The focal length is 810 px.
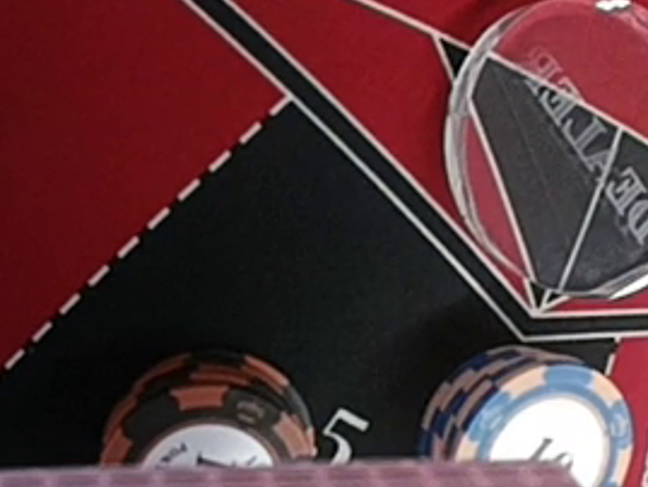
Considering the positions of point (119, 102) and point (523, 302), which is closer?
point (119, 102)

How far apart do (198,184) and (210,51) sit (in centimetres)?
2.4

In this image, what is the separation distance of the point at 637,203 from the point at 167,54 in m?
0.097

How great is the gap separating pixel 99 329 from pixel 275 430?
3.8 cm

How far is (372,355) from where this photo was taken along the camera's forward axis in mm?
160

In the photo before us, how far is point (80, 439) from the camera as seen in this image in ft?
0.488

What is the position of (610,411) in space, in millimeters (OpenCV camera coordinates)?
(57, 31, 151)

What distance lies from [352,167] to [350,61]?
2.0 cm

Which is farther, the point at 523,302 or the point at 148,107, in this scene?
the point at 523,302

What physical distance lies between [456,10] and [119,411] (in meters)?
0.099

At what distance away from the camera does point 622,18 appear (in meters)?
0.151

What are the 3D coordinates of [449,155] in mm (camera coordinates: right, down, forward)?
(24, -17, 156)

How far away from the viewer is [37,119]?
13.9cm

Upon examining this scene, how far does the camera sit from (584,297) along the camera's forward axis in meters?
0.166

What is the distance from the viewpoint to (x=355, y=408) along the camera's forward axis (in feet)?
0.527

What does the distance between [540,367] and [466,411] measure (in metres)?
0.016

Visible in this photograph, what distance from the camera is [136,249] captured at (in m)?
0.146

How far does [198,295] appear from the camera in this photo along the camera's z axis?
150 mm

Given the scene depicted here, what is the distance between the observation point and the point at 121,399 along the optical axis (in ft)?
0.477

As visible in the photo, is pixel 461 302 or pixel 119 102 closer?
pixel 119 102

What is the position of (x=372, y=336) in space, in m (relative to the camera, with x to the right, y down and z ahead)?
(0.009, 0.018, 0.159)
